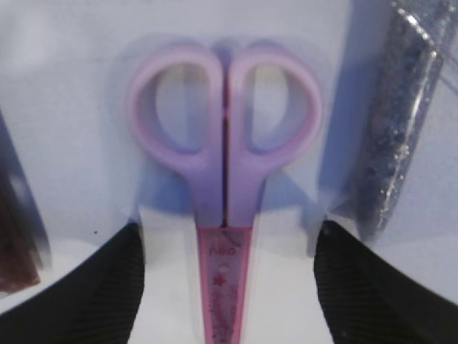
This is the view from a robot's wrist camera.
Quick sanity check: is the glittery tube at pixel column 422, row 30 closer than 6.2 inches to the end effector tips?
Yes.
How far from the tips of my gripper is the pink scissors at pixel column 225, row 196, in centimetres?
2.0
